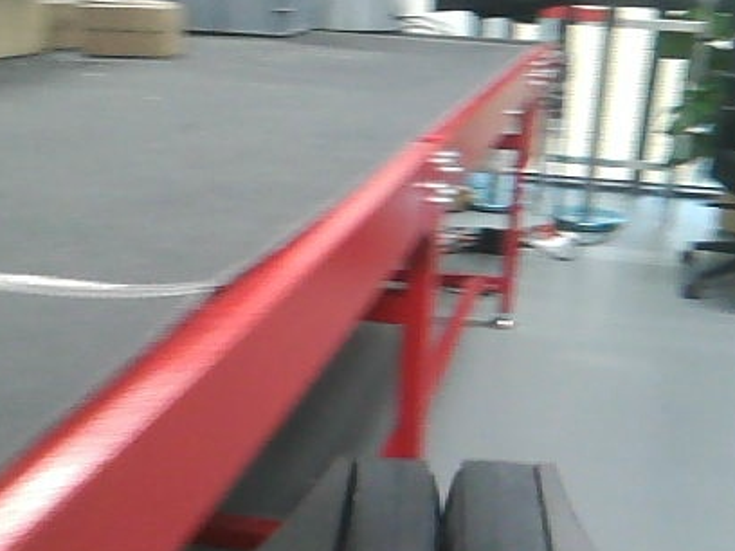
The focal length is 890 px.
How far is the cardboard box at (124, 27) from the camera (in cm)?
154.0
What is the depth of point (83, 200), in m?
0.788
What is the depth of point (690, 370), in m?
2.387
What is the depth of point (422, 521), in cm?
10.6
